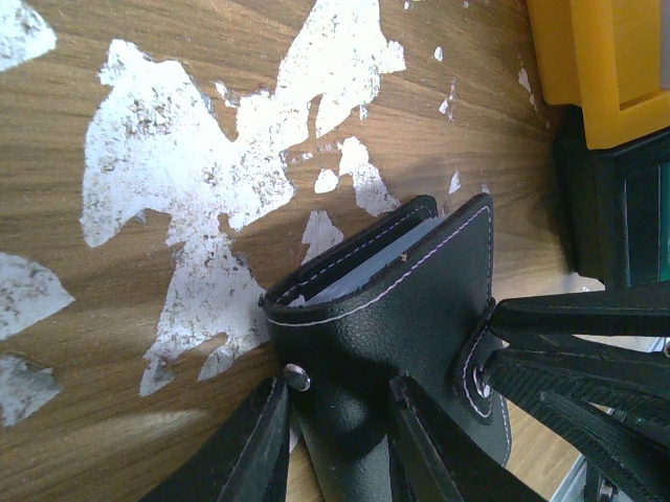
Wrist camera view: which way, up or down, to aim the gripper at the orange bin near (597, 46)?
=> up
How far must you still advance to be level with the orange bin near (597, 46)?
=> 9 centimeters
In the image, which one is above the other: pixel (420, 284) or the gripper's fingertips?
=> pixel (420, 284)
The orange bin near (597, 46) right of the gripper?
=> yes
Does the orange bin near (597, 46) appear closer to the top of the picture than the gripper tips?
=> yes
